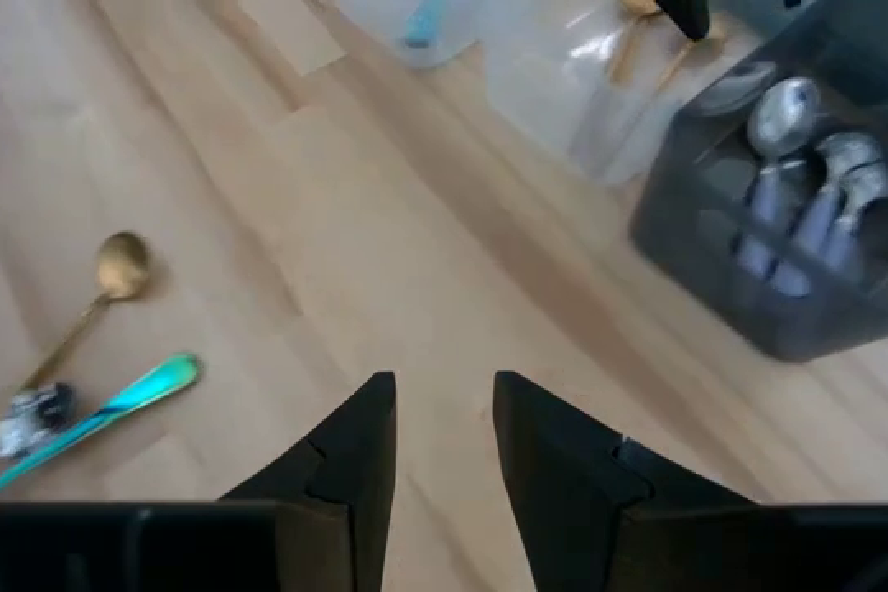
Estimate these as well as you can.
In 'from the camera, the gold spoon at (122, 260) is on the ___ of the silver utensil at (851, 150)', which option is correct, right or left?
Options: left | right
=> left
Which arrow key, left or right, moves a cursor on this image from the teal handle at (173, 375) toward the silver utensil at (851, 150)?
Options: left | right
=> right
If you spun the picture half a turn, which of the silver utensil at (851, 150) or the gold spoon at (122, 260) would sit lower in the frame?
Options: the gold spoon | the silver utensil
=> the silver utensil
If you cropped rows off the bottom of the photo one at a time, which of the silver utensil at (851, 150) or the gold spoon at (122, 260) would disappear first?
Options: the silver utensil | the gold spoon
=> the gold spoon
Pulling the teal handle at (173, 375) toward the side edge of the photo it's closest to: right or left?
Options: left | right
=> left
